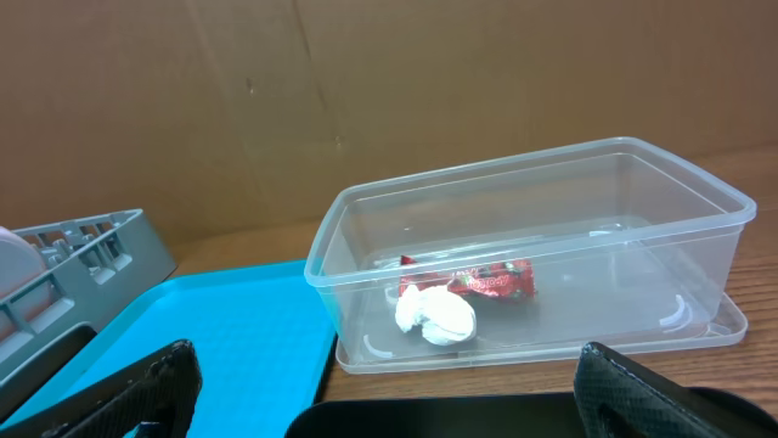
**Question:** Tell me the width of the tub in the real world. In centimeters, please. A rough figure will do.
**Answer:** 30

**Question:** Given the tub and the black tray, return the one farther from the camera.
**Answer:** tub

